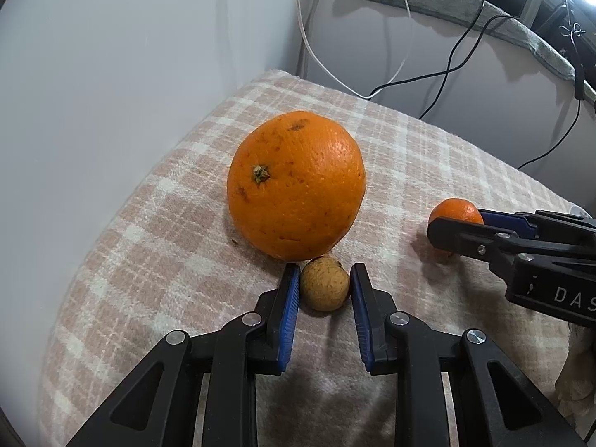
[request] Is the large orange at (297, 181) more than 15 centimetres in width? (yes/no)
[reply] no
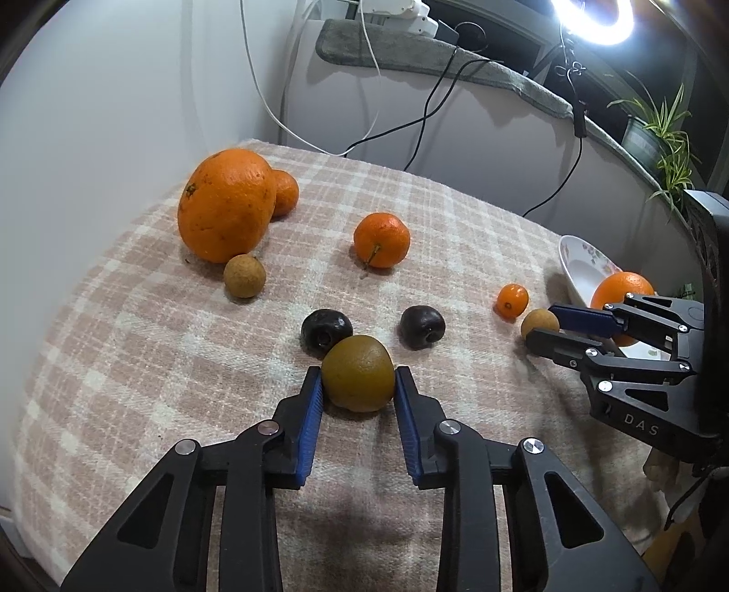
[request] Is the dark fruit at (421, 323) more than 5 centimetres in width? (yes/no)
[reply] no
